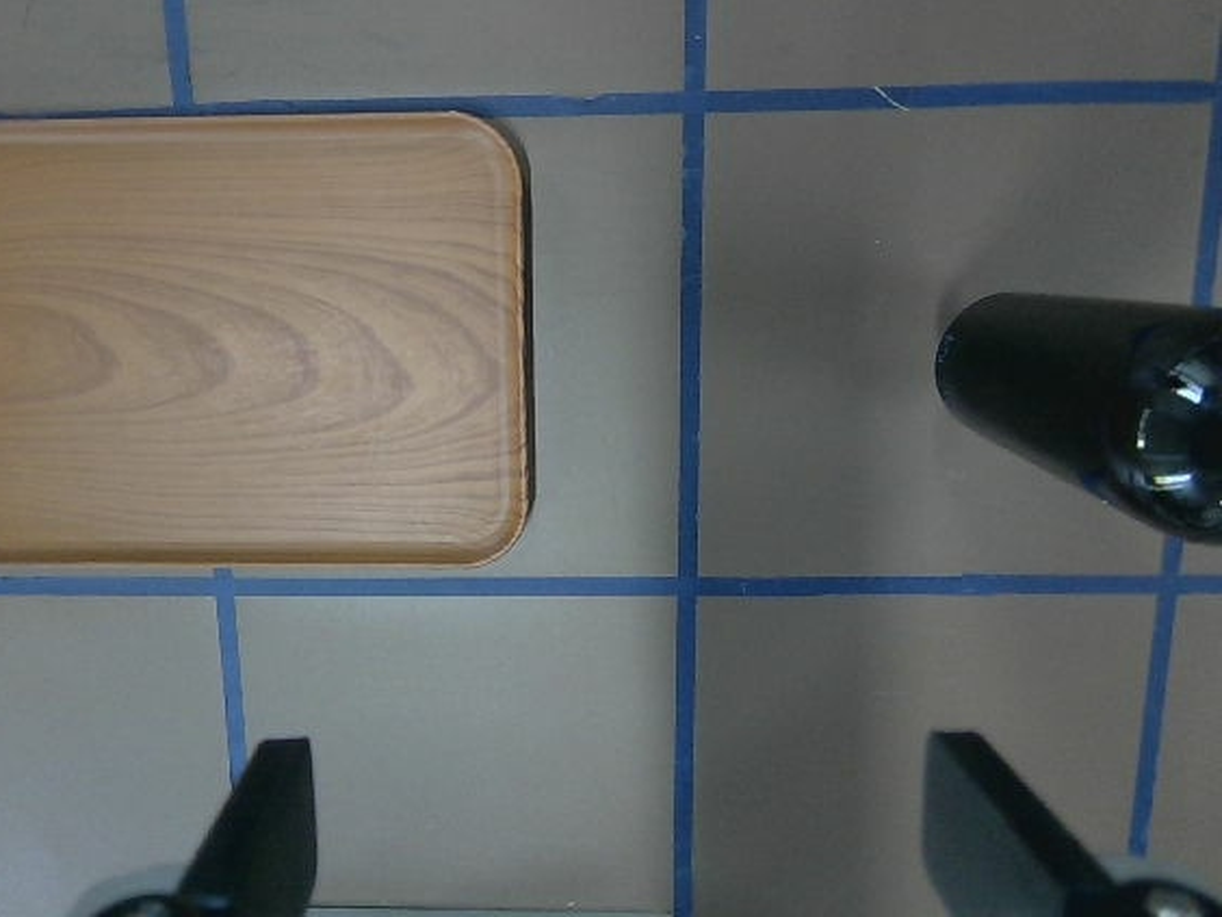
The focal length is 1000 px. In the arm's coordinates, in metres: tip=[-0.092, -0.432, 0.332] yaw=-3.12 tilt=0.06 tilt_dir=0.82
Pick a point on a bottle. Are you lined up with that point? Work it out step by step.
Bottle: at (1099, 386)
Where the gripper would land: (592, 407)
Error right in the image ≈ 0.169 m
Error up in the image ≈ 0.029 m
Image right, in the arm's axes = (cos(yaw), sin(yaw)) = (cos(-3.12), sin(-3.12)) = (-1.000, -0.022)
Image up, in the arm's axes = (-sin(yaw), cos(yaw)) = (0.022, -1.000)
Move = error right × image right + error up × image up = 0.169 × (-1.000, -0.022) + 0.029 × (0.022, -1.000) = (-0.168, -0.033) m
Goal = tip + move = (-0.092, -0.432) + (-0.168, -0.033) = (-0.260, -0.465) m
Distance to move = √((-0.168)² + (-0.033)²) = 0.171 m
Lined up (within 0.02 m)? 0.171 ≥ 0.02, so no
